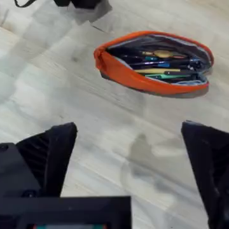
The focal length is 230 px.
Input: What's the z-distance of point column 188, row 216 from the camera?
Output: It's 45.8 cm away.
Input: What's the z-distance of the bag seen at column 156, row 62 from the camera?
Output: It's 44.8 cm away.
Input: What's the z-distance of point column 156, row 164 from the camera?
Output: It's 47.5 cm away.
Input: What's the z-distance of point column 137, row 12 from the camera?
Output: It's 50.3 cm away.
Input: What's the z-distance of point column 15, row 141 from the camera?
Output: It's 53.1 cm away.
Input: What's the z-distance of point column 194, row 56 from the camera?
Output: It's 41.8 cm away.
